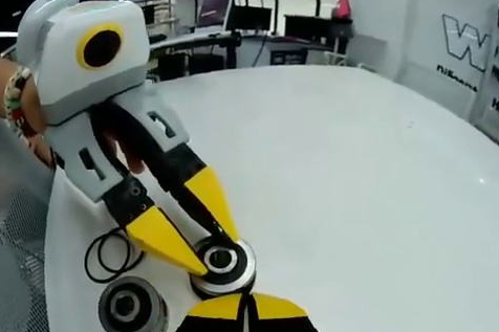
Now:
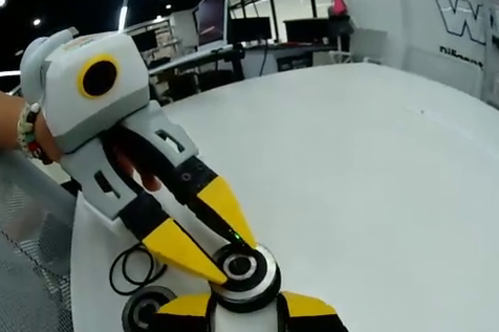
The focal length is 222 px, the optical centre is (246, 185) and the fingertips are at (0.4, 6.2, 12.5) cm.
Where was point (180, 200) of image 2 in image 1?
[164, 186]
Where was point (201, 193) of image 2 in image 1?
[189, 182]
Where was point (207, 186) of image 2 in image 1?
[195, 176]
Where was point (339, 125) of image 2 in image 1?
[329, 128]
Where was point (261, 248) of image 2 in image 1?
[242, 243]
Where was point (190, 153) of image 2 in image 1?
[180, 139]
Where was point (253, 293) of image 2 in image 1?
[232, 286]
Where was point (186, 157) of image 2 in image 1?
[176, 143]
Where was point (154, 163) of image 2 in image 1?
[142, 146]
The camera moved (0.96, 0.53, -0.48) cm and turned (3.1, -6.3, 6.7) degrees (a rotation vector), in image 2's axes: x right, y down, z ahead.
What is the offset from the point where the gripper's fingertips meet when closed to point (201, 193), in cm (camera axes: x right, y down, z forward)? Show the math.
Match in image 1: (189, 182)
Lens distortion: small
Without the rotation = (189, 182) rotated by (-3.1, 6.3, -6.7) degrees = (215, 199)
Parallax in x = 215 - 201 = 14 px
Pixels from centre = 215 - 246 = -31 px
Depth = (focal length * move right - pixels from centre * move ahead) / parallax = (222 * 0.96 - (-31) * (-0.48)) / 14 = (213.12 - 14.88) / 14 = 198.24 / 14 = 14.2 cm
Right of the camera = (x - centre x) * depth / focal length = (201 - 246) * 14.2 / 222 = -2.9 cm
Down from the camera = (y - centre y) * depth / focal length = (193 - 185) * 14.2 / 222 = 0.5 cm
Offset = (right, down, depth) - fingertips = (-2.9, 0.5, 14.2) - (0.4, 6.2, 12.5) = (-3.3, -5.7, 1.7) cm
Between the fingers? no
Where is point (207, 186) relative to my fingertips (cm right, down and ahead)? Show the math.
Match in image 1: (195, 176)
Lens distortion: too large to triangulate
Depth by eye ≈ 13.3 cm
Right of the camera = (x - centre x) * depth / focal length = (207 - 246) * 13.3 / 222 = -2.3 cm
Down from the camera = (y - centre y) * depth / focal length = (186 - 185) * 13.3 / 222 = 0.1 cm
Offset = (right, down, depth) - fingertips = (-2.3, 0.1, 13.3) - (0.4, 6.2, 12.5) = (-2.7, -6.1, 0.8) cm
Between the fingers? no
